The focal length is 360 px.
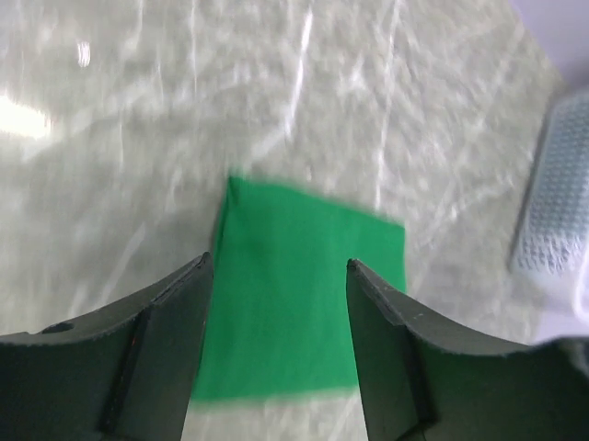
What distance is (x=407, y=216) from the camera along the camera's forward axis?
393 millimetres

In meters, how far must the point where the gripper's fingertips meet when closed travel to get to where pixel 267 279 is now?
0.143

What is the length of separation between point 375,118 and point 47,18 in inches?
10.22

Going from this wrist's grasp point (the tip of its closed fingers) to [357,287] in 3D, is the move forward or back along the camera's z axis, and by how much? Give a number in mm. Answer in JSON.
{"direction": "back", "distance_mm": 23}

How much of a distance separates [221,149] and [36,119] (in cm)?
11.1

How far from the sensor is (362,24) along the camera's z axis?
31.7cm

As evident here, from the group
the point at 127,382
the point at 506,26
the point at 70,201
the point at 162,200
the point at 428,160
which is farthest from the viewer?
the point at 506,26

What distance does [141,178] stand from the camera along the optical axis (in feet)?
0.766

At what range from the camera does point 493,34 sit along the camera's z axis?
435 millimetres

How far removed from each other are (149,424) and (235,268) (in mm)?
183

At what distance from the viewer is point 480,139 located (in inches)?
17.90

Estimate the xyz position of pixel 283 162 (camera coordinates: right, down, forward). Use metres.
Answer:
(-0.007, -0.049, 0.293)

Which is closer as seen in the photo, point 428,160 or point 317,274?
point 317,274

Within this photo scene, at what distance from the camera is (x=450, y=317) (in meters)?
0.479

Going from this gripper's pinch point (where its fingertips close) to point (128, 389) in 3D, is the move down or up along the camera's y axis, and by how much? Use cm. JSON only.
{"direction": "down", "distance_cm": 1.8}

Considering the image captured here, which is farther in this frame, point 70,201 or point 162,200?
point 162,200

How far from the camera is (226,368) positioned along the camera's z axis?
282 millimetres

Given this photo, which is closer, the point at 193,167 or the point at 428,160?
the point at 193,167

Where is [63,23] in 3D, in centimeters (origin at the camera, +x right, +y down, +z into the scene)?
(-12.7, -11.1, 19.8)

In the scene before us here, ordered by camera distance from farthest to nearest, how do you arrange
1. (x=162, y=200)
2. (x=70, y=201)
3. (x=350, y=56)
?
(x=350, y=56)
(x=162, y=200)
(x=70, y=201)

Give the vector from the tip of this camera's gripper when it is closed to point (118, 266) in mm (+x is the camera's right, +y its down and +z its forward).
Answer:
(-108, 11, 84)

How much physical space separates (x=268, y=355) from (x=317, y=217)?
0.124m

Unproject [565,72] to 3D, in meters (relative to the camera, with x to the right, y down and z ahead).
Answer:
(0.416, -0.231, 0.544)

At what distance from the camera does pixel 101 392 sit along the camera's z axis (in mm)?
66

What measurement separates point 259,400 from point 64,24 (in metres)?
0.299

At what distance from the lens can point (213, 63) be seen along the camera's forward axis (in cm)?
24.8

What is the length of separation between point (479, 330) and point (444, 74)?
37.0 cm
